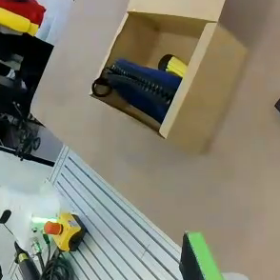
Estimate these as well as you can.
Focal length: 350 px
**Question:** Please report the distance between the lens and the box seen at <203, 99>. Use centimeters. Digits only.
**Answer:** 49.1

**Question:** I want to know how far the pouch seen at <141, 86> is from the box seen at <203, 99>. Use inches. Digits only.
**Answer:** 4.0

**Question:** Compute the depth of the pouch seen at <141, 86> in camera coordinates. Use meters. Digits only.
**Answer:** 0.534

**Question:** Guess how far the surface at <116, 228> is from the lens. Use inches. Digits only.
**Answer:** 31.8

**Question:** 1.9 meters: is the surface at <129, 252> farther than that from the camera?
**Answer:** no

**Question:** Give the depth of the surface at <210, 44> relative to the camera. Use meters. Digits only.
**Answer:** 0.463

